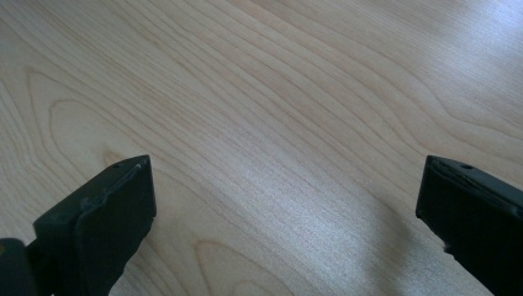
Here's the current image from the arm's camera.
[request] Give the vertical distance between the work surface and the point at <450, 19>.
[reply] 0.000 m
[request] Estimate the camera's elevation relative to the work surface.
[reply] 0.105 m
